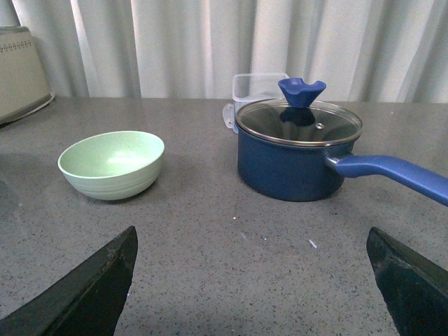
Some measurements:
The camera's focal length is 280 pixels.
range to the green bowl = 16.6 inches.
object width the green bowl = 4.9 inches.
